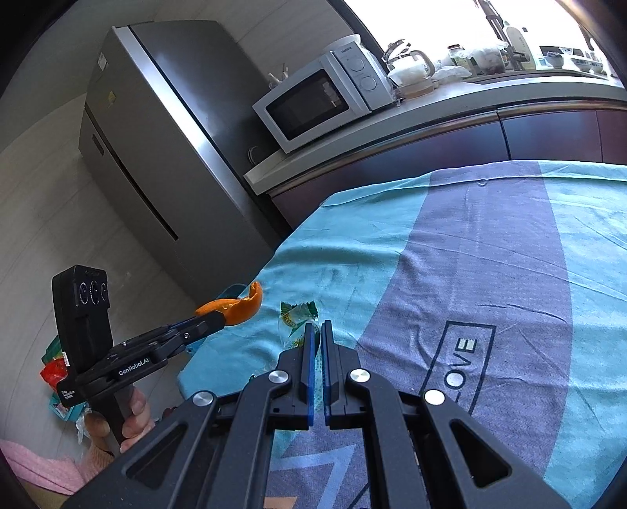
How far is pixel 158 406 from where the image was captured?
1.087 m

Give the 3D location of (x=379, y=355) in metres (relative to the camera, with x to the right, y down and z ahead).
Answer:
(0.048, 0.063, 0.169)

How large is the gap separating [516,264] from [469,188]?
0.467 ft

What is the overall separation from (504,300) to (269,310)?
0.820 feet

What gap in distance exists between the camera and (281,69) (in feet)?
2.444

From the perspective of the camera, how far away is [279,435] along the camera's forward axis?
0.157 m

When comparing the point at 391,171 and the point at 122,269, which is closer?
the point at 391,171

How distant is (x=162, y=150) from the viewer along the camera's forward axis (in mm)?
628

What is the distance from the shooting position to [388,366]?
6.22 inches

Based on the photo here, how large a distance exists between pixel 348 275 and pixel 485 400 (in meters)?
0.186

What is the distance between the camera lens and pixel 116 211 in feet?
3.396

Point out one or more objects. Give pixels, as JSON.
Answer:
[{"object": "clear green-edged wrapper", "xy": [296, 314]}]

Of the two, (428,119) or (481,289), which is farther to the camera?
(428,119)

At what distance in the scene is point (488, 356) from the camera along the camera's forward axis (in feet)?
0.389

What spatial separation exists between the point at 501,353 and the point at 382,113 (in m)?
0.667

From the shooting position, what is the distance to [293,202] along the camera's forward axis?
73.5 centimetres

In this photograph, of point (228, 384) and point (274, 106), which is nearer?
point (228, 384)

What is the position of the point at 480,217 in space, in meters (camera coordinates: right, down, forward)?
(0.173, -0.056, 0.205)
